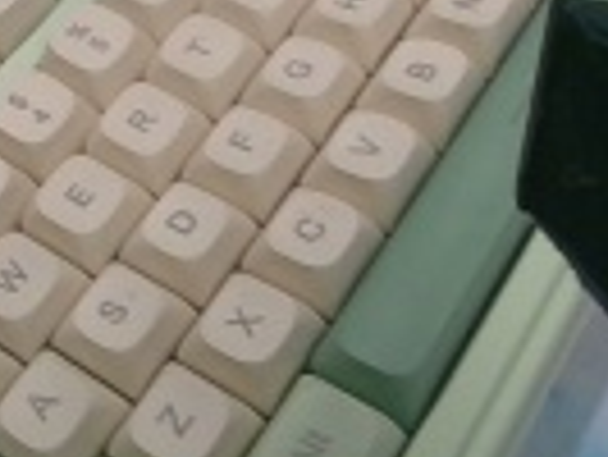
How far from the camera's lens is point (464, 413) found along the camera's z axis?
157 mm

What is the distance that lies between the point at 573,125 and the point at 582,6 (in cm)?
1.2

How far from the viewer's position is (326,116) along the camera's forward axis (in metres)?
0.18

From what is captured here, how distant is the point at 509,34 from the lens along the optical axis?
0.617 ft

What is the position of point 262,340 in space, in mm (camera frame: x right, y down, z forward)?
(-7, 17, 156)

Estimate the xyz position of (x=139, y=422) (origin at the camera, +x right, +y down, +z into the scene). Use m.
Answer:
(-0.025, 0.029, 0.150)

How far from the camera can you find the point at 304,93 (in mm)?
179

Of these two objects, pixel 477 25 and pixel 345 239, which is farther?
pixel 477 25

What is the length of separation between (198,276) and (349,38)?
55 millimetres

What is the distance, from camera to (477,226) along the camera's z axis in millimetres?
165

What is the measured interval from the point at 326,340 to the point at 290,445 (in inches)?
0.71

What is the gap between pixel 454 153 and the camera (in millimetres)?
175

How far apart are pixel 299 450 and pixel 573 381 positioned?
5.7 centimetres

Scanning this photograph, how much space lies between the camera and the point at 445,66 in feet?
0.59

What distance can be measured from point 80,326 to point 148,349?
0.01 metres

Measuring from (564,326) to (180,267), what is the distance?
0.06 m

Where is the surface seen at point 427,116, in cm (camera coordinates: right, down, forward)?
(2.1, -2.0, 17.8)

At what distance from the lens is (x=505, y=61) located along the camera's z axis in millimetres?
188

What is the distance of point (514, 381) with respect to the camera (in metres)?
0.16
